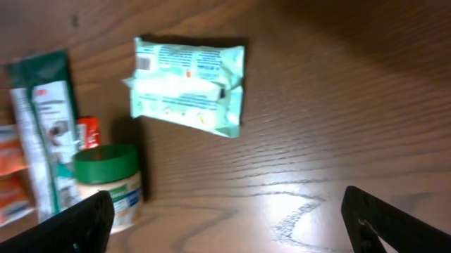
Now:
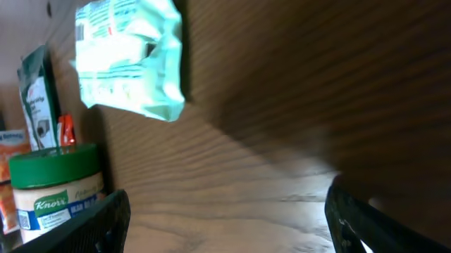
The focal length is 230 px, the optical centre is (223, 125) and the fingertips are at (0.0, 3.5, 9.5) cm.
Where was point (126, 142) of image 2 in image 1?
[170, 146]
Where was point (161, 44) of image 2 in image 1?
[231, 90]
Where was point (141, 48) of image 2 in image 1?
[217, 92]
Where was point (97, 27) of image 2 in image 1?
[169, 66]
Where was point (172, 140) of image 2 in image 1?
[220, 147]
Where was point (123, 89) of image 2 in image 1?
[197, 115]
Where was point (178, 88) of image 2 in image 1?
[238, 117]
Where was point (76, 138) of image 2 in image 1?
[102, 138]
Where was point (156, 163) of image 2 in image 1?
[201, 162]
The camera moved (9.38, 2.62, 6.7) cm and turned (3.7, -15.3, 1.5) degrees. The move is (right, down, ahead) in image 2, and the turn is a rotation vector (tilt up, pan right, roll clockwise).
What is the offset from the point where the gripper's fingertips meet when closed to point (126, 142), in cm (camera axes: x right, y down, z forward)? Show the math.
In image 1: (170, 146)
Lens distortion: small
With the camera's turn undone = (170, 146) rotated by (-3.7, 15.3, -1.5) degrees = (233, 161)
Disparity in x = 233 - 126 = 107 px
Pixels from centre = 233 - 223 = 10 px
Depth = (focal length × move right - pixels from centre × move ahead) / disparity = (230 × 9.38 - 10 × 6.7) / 107 = (2157.4 - 67) / 107 = 2090.4 / 107 = 19.5 cm
Right of the camera = (x - centre x) × depth / focal length = (126 - 223) × 19.5 / 230 = -8.2 cm
Down from the camera = (y - centre y) × depth / focal length = (142 - 125) × 19.5 / 230 = 1.4 cm
From the fingertips = (right, down, depth) - fingertips = (-8.2, 1.4, 19.5) - (0.0, 3.5, 9.5) = (-8.2, -2.1, 10.0) cm
If I closed now, would that point be between the fingertips? no
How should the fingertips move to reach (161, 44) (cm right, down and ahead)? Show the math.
In image 1: (231, 90)
Lens distortion: small
With the camera's turn undone = (231, 90) rotated by (-3.7, 15.3, -1.5) degrees = (294, 103)
Disparity in x = 294 - 161 = 133 px
Pixels from centre = 294 - 223 = 71 px
Depth = (focal length × move right - pixels from centre × move ahead) / disparity = (230 × 9.38 - 71 × 6.7) / 133 = (2157.4 - 475.7) / 133 = 1681.7 / 133 = 12.6 cm
Right of the camera = (x - centre x) × depth / focal length = (161 - 223) × 12.6 / 230 = -3.4 cm
Down from the camera = (y - centre y) × depth / focal length = (44 - 125) × 12.6 / 230 = -4.4 cm
From the fingertips = (right, down, depth) - fingertips = (-3.4, -4.4, 12.6) - (0.0, 3.5, 9.5) = (-3.4, -7.9, 3.1) cm
If I closed now, would that point be between the fingertips? no
